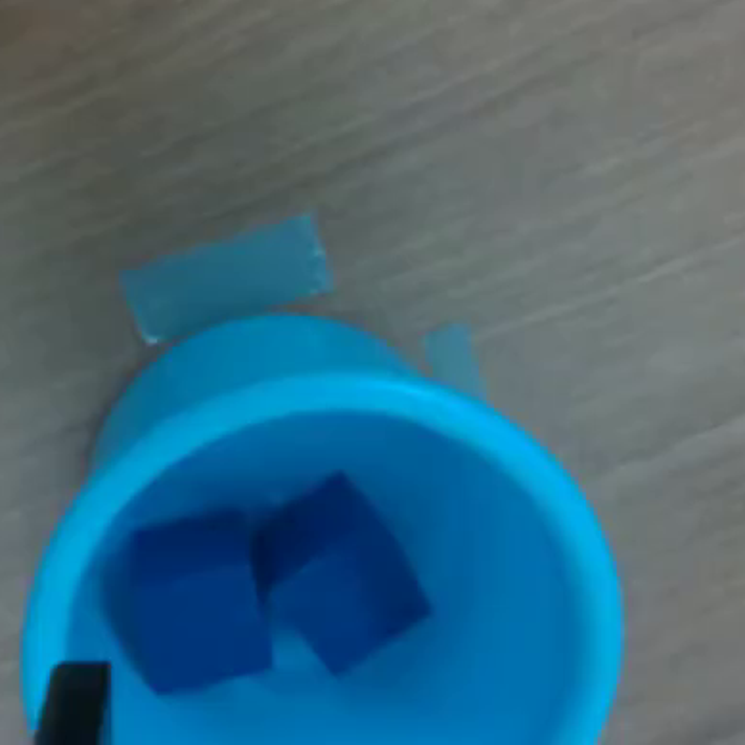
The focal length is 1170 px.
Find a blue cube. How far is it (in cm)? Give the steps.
Pixel: (338, 577)
Opposite edges: (285, 505), (381, 644)
Apparent size = √((381 - 285)² + (644 - 505)²) = 169 px
Physical size ≈ 3.6 cm
Depth = focal length × physical size / apparent size = 1170 × 3.6 / 169 = 24.9 cm
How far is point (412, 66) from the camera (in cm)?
24.7
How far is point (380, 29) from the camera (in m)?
0.24
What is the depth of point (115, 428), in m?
0.23
